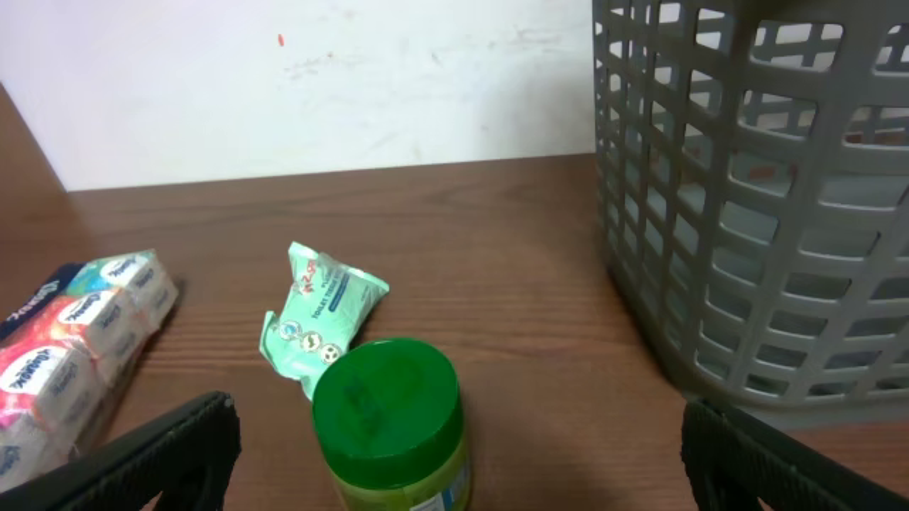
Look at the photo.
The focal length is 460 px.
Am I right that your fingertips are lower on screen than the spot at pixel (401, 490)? no
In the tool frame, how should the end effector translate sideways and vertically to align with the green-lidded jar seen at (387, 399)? left: 3.0 cm, then down: 7.4 cm
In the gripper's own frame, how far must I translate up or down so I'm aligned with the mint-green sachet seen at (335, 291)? down: 10.1 cm
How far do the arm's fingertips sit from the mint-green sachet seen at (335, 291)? ~26.0 cm
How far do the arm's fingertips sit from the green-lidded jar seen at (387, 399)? ~11.6 cm
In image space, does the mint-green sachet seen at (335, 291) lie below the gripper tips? no
